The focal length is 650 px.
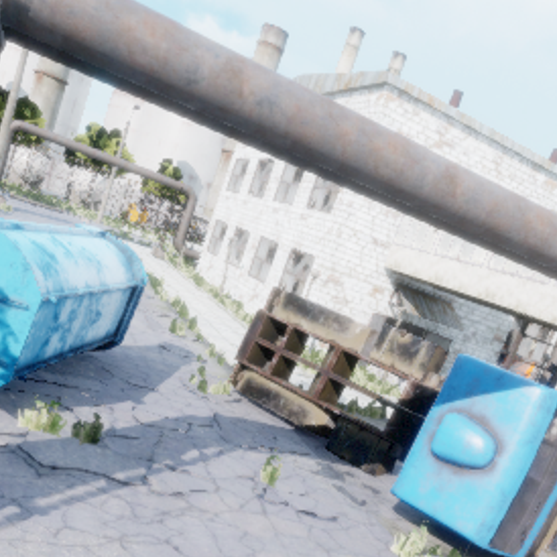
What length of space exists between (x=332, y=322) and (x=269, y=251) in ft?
99.5

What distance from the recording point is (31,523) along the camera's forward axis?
24.0ft

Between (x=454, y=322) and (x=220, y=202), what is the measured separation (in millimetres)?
20091

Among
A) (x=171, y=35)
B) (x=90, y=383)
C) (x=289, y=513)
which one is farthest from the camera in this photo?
(x=90, y=383)

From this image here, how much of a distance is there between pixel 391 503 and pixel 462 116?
64.0 feet

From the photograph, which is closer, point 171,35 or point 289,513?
point 171,35

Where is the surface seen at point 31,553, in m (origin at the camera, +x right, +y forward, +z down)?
(-2.63, 6.71, 2.96)

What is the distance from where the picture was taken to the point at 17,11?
5.32 metres

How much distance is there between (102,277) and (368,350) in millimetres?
6171

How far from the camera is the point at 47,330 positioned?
1089 cm

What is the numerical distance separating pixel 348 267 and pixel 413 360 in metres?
13.5

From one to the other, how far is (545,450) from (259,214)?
26.4 meters

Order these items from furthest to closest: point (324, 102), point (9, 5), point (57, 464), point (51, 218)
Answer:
point (51, 218) > point (57, 464) > point (324, 102) > point (9, 5)

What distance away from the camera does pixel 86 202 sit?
6595cm

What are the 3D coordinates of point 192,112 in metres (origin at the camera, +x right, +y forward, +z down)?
(-0.83, 6.75, -1.56)

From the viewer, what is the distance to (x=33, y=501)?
308 inches

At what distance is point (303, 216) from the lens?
1189 inches

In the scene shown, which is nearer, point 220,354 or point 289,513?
point 289,513

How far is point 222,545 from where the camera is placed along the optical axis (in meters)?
8.24

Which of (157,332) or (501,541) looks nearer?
(501,541)

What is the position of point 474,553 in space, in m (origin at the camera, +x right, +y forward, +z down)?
(3.54, 10.92, 4.96)

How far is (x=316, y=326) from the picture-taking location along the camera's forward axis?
1549 cm

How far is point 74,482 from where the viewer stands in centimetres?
867
